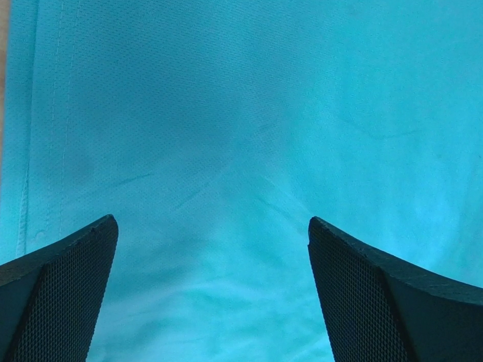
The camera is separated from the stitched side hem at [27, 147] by 6.0 inches.
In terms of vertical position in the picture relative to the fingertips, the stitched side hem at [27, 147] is further up.
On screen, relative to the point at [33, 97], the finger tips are lower.
